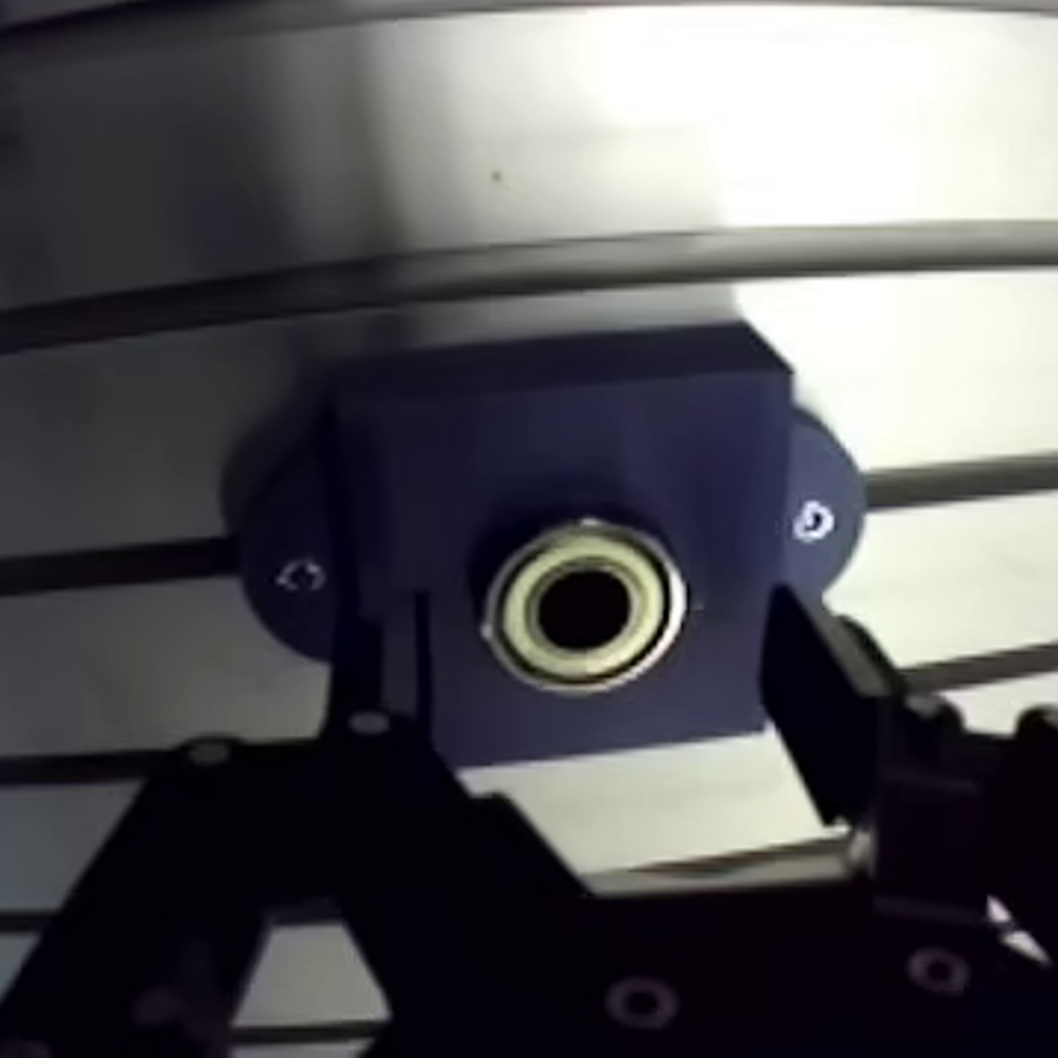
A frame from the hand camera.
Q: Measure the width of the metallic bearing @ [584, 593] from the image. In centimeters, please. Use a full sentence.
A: In reality, the metallic bearing @ [584, 593] is 3.3 centimeters wide.
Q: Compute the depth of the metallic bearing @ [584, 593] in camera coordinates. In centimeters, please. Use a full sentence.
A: From the viewpoint of this photo, the metallic bearing @ [584, 593] is 18.9 centimeters away.
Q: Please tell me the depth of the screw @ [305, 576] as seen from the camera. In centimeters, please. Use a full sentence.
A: In camera coordinates, the screw @ [305, 576] has a depth of 20.8 centimeters.
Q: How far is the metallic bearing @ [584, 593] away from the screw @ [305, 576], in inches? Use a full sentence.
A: As the crow flies, the metallic bearing @ [584, 593] to the screw @ [305, 576] is 2.1 inches.
